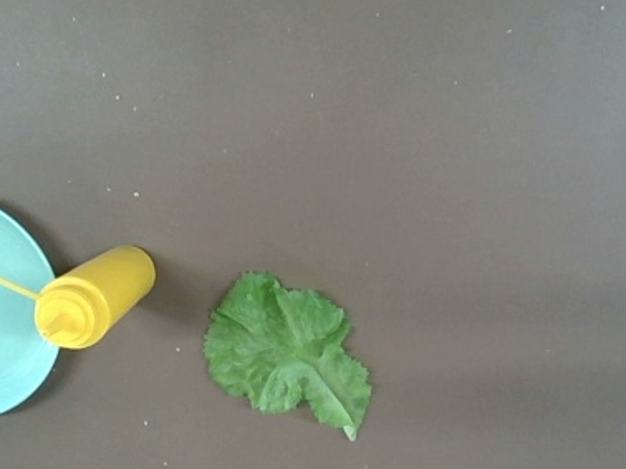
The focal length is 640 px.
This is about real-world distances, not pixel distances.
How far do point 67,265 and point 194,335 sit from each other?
0.12 m

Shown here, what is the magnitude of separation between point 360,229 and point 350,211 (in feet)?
0.06

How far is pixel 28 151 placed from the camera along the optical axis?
52.8 cm

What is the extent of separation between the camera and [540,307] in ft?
1.78

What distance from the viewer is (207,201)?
20.98 inches

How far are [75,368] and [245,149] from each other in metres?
0.24

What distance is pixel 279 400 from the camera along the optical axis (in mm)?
530

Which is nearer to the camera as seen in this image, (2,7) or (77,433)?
(2,7)

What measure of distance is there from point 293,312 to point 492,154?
206 mm

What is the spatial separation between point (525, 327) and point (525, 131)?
0.533 feet

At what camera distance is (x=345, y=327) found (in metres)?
0.54

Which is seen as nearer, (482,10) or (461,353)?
(482,10)

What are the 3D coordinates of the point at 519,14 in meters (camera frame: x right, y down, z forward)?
(0.159, -0.168, 0.514)

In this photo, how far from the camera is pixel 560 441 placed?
0.56 meters

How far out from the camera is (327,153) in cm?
52.8

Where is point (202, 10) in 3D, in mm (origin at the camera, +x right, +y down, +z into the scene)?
(-85, -171, 514)

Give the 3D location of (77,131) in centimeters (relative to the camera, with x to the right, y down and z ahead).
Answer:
(-19.1, -8.2, 52.6)

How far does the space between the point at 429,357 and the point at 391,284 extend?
0.07 meters

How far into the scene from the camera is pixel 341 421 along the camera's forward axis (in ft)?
1.77

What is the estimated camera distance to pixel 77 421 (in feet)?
1.83
